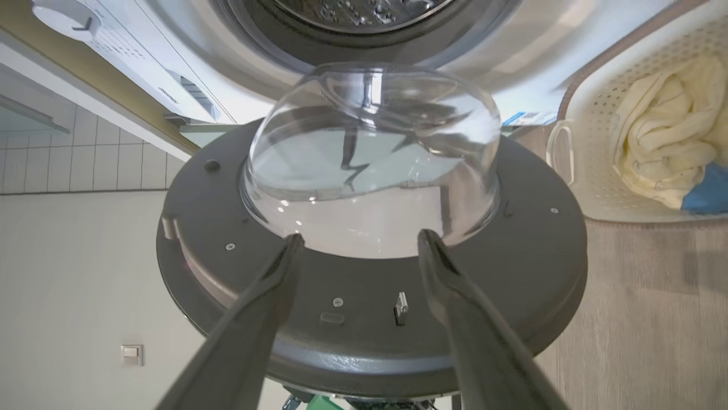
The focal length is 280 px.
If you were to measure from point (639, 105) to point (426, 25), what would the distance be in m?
0.332

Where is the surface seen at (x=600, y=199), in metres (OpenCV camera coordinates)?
(0.355, -0.009, 0.405)

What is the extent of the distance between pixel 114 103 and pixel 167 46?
19.4cm

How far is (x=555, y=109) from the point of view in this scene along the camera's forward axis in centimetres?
49.8

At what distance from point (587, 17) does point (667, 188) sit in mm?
260

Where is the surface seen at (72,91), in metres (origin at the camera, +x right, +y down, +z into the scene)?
(-0.446, -0.174, 0.402)

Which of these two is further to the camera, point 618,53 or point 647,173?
point 647,173

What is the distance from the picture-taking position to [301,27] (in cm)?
35.6

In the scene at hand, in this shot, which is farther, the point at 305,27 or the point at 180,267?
the point at 305,27

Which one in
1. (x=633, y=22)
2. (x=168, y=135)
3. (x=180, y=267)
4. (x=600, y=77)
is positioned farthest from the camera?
(x=168, y=135)

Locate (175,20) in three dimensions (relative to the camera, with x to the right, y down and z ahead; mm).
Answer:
(-220, -217, 315)

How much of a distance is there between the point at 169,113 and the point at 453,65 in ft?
1.881

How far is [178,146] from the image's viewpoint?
0.630m

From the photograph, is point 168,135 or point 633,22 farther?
point 168,135

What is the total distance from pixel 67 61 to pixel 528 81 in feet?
2.213

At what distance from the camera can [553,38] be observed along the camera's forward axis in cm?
33.2

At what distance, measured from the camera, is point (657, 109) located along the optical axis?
1.236 feet

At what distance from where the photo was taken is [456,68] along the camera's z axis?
1.299 ft

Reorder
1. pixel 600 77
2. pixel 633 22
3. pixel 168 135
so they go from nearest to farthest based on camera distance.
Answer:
pixel 633 22 < pixel 600 77 < pixel 168 135

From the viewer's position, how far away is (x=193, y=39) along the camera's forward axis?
347mm

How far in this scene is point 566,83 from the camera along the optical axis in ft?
1.328

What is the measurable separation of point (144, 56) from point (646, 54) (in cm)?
67.4

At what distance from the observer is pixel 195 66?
1.336 feet
